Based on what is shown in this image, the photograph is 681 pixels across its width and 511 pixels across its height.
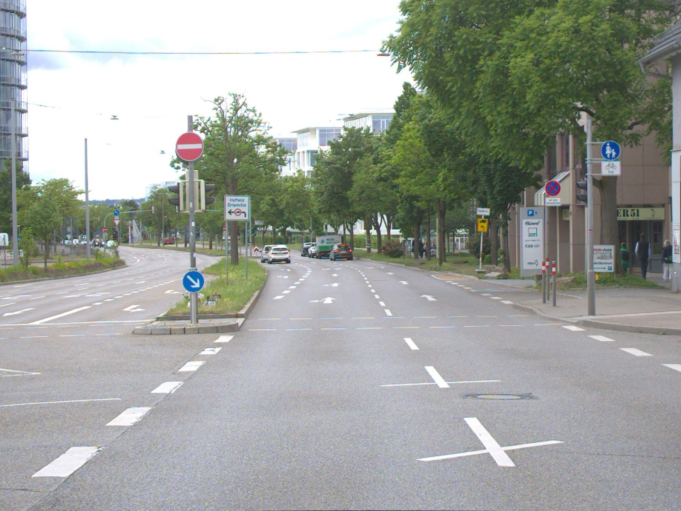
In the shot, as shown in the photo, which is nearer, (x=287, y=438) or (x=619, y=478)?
(x=619, y=478)

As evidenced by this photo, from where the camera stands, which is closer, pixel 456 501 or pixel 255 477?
pixel 456 501

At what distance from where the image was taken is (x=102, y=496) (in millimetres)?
9115

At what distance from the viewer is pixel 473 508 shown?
8.62 m

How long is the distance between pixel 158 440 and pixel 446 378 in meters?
6.03

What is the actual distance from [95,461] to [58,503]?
1828mm

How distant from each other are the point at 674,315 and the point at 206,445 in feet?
63.5

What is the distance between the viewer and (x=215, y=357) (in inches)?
846

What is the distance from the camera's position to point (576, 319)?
3010 cm

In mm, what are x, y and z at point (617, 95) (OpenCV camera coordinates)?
(8369, -4813, 43903)

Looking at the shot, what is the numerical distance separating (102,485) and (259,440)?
2.75 meters

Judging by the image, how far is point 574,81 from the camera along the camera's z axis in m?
43.3

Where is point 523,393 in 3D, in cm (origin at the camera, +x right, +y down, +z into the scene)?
(196, 147, 1562)

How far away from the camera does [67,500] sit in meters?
8.93

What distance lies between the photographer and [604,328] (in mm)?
27088

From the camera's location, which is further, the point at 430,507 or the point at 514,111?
the point at 514,111

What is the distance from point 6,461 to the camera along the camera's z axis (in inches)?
424

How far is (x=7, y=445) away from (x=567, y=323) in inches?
754

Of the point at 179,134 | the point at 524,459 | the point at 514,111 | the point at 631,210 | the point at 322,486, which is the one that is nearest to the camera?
the point at 322,486

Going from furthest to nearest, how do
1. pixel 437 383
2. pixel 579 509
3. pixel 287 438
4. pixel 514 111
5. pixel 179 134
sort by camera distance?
pixel 514 111 > pixel 179 134 > pixel 437 383 > pixel 287 438 > pixel 579 509

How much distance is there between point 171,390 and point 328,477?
22.0 ft

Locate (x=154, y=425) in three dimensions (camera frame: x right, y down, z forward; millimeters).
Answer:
(-1645, 1486, 12910)

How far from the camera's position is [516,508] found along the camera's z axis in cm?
872
